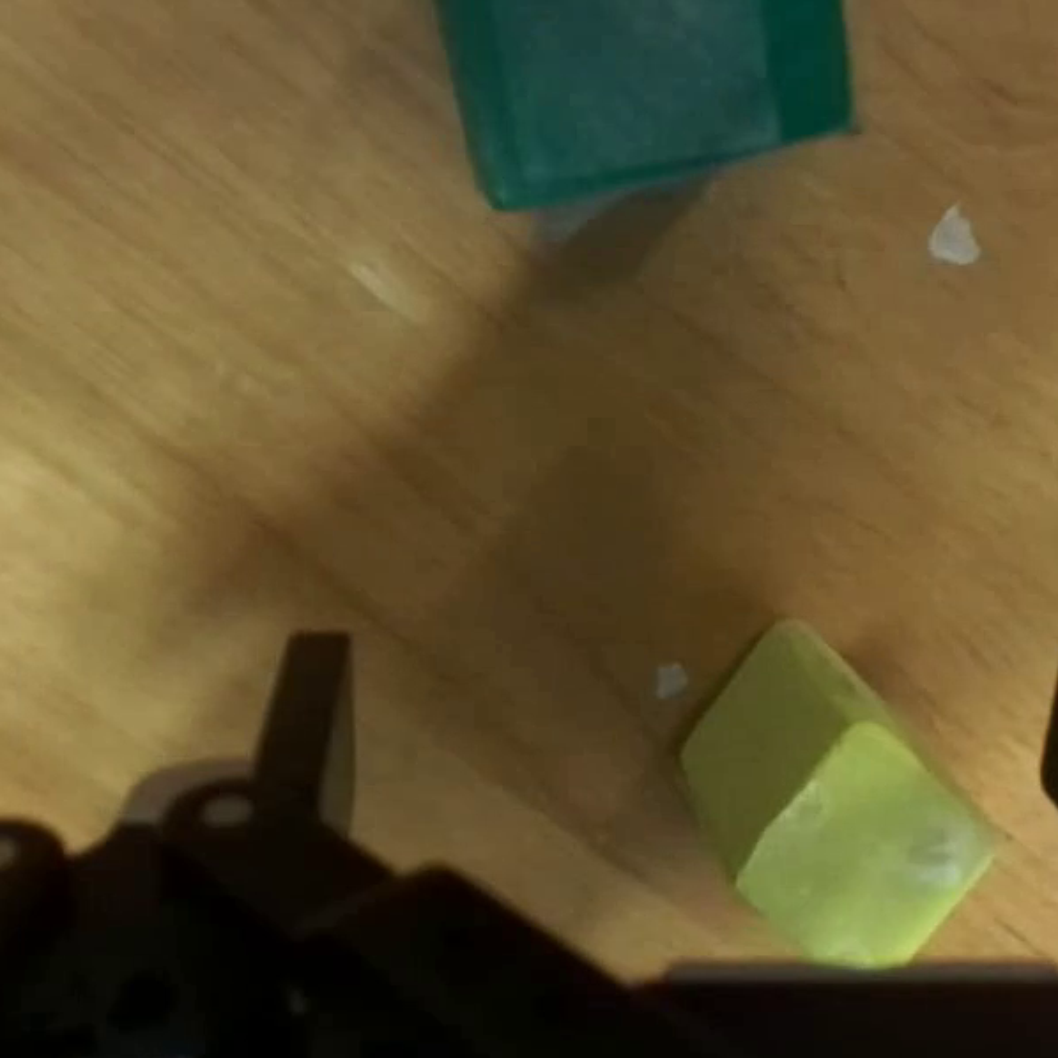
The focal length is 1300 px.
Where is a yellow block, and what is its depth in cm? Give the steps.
Position in the image: (837, 804)
Endpoints: (714, 698), (935, 929)
Size in the image = √((935 - 714)² + (929 - 698)²) = 320 px
Physical size ≈ 4.2 cm
Depth = focal length × physical size / size in the image = 1300 × 4.2 / 320 = 17.1 cm
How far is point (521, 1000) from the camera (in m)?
0.084
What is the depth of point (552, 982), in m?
0.085
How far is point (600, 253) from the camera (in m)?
0.168
